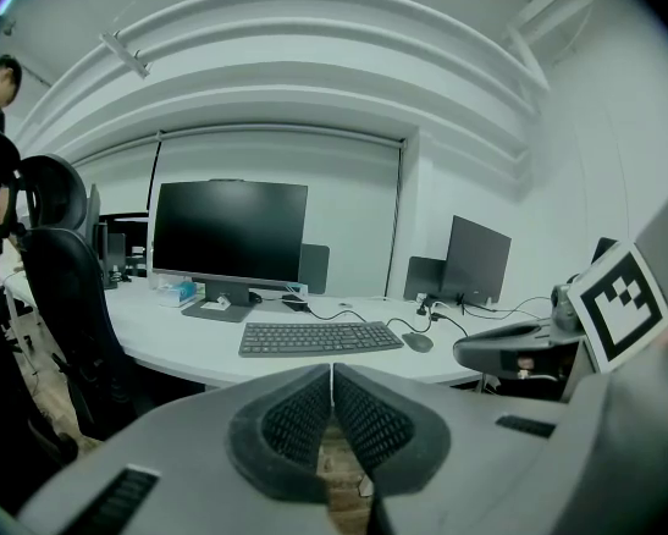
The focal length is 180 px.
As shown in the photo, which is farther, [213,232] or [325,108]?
[325,108]

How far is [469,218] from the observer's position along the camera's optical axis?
1.016 meters

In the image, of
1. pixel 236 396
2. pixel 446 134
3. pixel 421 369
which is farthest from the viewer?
pixel 446 134

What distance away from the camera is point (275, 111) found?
0.884 meters

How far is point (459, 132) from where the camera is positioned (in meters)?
0.944

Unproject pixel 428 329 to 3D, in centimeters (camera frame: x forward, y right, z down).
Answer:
(54.6, 30.7, 19.8)

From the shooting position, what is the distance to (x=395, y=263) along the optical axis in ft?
3.708

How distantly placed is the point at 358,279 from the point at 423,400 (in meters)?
1.118

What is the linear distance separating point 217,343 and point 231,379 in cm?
12.1

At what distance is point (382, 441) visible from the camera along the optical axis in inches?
2.36

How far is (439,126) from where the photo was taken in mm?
920

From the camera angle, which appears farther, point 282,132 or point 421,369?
point 282,132

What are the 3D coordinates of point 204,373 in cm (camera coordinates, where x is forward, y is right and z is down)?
(28.0, -25.1, 20.4)

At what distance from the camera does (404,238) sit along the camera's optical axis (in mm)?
1045

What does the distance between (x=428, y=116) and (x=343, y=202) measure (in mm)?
778

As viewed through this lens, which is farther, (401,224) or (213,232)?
(401,224)

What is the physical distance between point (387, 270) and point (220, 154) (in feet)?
4.395

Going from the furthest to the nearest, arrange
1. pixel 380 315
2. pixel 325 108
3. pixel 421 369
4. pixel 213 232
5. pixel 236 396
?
pixel 325 108
pixel 380 315
pixel 213 232
pixel 421 369
pixel 236 396

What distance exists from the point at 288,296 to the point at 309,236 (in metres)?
0.487

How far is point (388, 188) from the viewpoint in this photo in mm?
1122

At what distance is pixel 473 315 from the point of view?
0.794 meters

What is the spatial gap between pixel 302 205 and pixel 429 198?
0.768m

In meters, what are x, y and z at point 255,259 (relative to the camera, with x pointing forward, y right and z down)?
(0.536, -0.239, -0.026)
